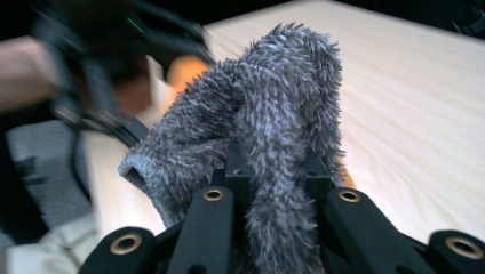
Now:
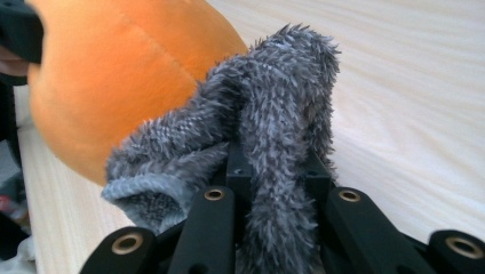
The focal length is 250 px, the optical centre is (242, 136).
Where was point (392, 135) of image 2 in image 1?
[415, 203]
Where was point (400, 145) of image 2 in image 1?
[421, 213]
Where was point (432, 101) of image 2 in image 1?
[450, 181]
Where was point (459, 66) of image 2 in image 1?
[473, 156]
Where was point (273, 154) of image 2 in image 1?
moved
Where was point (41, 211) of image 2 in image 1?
[106, 207]
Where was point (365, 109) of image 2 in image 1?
[393, 176]
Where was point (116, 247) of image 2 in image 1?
on the gripper
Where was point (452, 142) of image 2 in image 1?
[464, 219]
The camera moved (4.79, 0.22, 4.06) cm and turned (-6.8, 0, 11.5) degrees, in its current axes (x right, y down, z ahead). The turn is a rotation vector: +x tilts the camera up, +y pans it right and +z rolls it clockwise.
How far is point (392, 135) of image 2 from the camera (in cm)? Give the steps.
Match in image 1: (415, 203)
Lens distortion: small
With the camera's turn undone = (415, 203) rotated by (6.8, 0, -11.5) degrees = (419, 137)
Disparity in x = 419 - 392 = 27 px
Pixels from centre = 419 - 242 = 177 px
Depth = (focal length · move right - pixels from centre · move ahead) / disparity = (250 · 4.79 - 177 · 4.06) / 27 = (1197.5 - 718.62) / 27 = 478.88 / 27 = 17.7 cm
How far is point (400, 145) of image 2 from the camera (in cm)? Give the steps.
Match in image 1: (421, 213)
Lens distortion: small
With the camera's turn undone = (421, 213) rotated by (6.8, 0, -11.5) degrees = (426, 146)
Disparity in x = 426 - 400 = 26 px
Pixels from centre = 426 - 242 = 184 px
Depth = (focal length · move right - pixels from centre · move ahead) / disparity = (250 · 4.79 - 184 · 4.06) / 26 = (1197.5 - 747.04) / 26 = 450.46 / 26 = 17.3 cm
